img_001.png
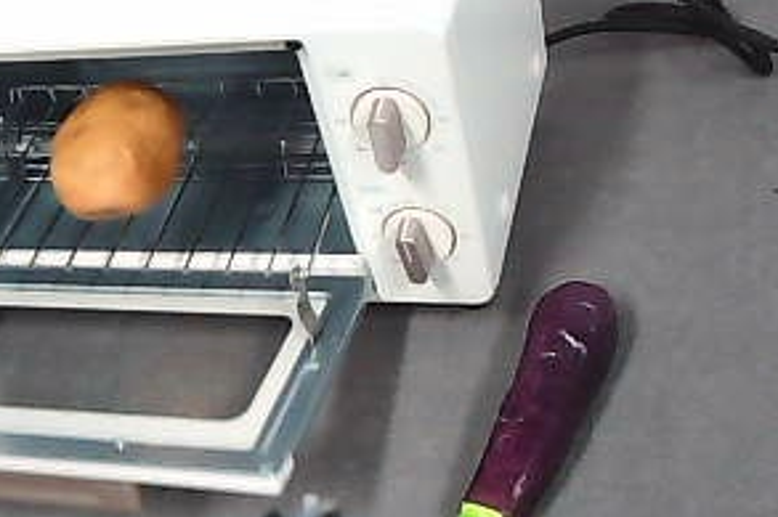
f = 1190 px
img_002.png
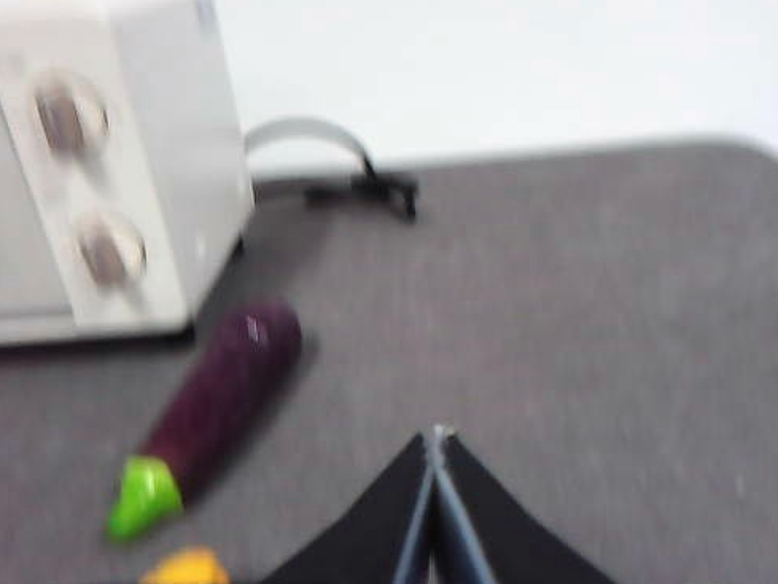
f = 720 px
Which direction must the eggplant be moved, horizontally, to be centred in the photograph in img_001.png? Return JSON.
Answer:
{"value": "left"}
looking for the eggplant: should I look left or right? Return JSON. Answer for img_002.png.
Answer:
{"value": "left"}
